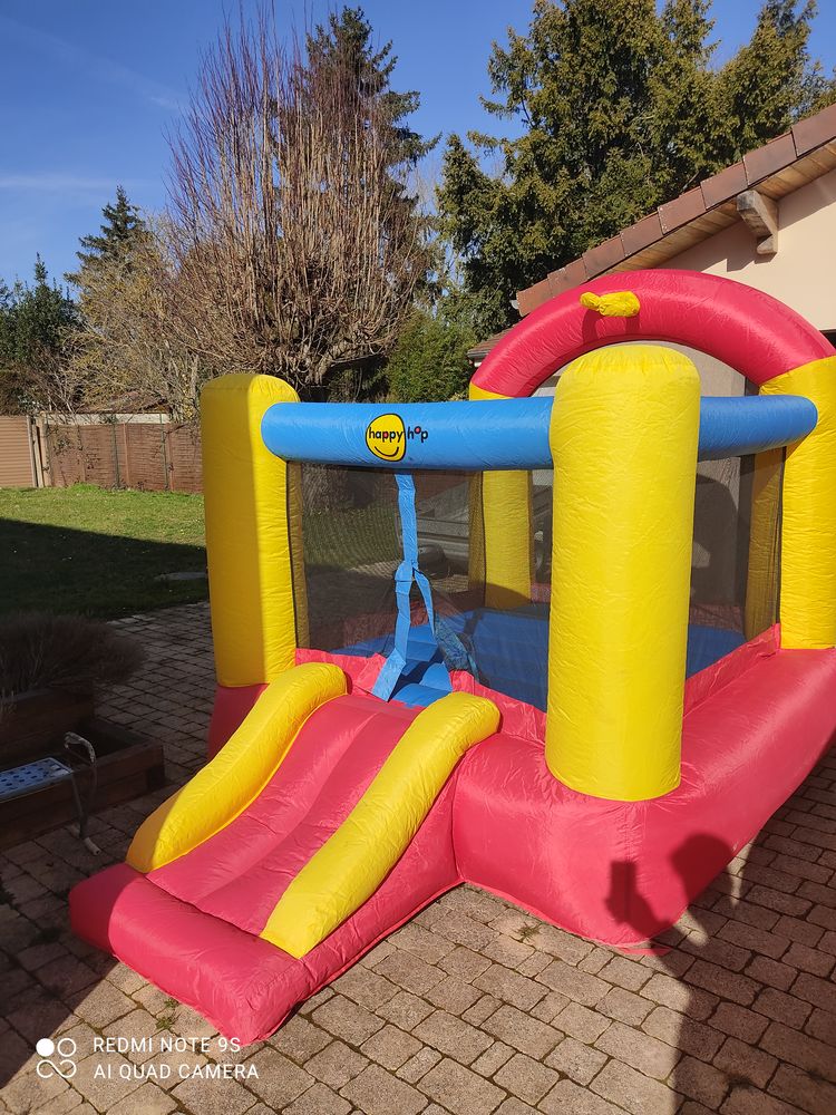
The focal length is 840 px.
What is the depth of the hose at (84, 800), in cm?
316.0
